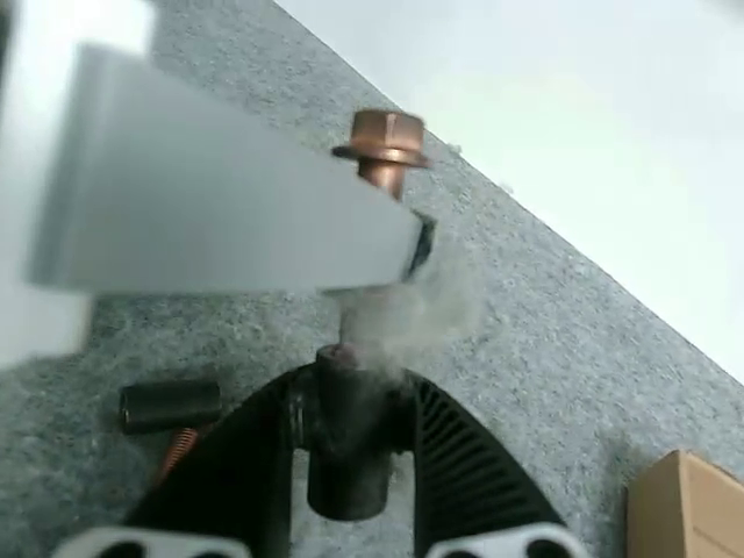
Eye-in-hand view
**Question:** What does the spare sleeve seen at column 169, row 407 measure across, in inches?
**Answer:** The spare sleeve seen at column 169, row 407 has a width of 0.7 inches.

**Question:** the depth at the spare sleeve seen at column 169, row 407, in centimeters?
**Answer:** The estimated depth of the spare sleeve seen at column 169, row 407 from the camera is 19.5 centimeters.

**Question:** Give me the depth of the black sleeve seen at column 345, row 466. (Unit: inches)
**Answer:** Along the camera's viewing axis, the black sleeve seen at column 345, row 466 is 4.2 inches out.

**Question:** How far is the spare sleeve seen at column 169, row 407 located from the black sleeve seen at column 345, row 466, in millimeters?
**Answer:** distance from the spare sleeve seen at column 169, row 407 to the black sleeve seen at column 345, row 466 is roughly 115 millimeters

